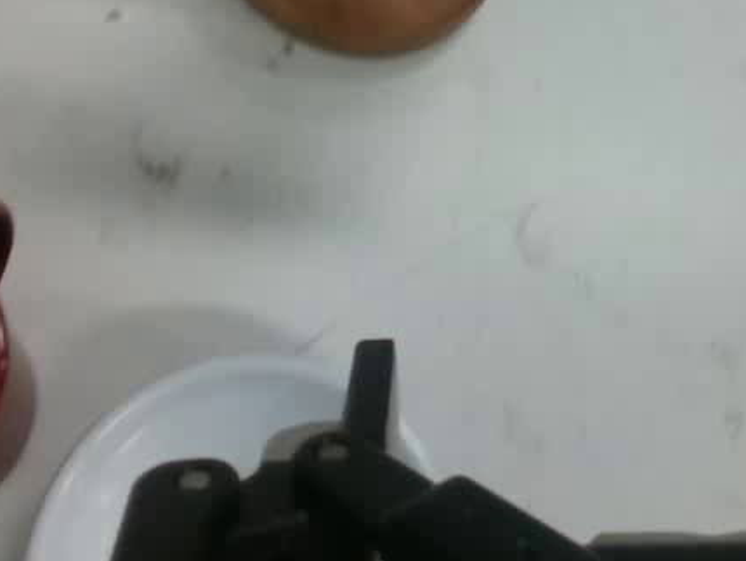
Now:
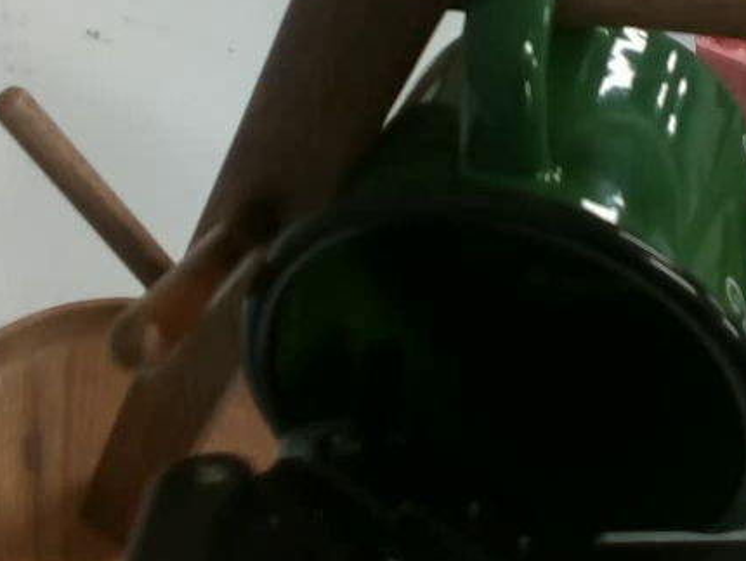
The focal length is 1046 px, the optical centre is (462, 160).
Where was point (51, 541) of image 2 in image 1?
out of view
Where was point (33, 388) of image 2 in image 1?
out of view
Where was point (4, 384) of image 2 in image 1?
out of view
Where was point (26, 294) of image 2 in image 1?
out of view
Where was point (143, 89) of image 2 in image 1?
out of view
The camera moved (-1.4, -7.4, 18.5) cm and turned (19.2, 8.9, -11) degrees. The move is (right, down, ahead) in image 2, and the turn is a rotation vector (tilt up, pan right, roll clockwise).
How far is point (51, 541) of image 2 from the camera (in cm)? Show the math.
Match in image 1: out of view, so can't triangulate
Depth by eye: about 34.6 cm
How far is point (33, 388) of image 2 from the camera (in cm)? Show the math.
Match in image 1: out of view, so can't triangulate
Depth by eye: about 36.9 cm
